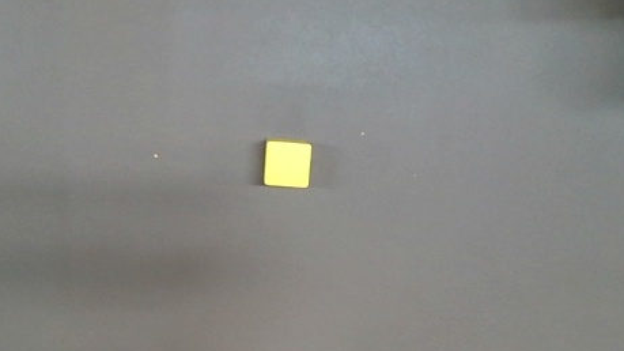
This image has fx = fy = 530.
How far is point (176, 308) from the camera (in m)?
0.669
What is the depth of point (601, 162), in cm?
63.5
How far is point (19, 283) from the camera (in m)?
0.662
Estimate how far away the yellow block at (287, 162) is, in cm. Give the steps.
Actual span ≈ 5.0 cm
Endpoints: (286, 185), (289, 140)
Span in pixels = sqrt((289 - 286)^2 + (185 - 140)^2) = 45 px
Depth = focal length * actual span / span in pixels = 530 * 5.0 / 45 = 58.9 cm
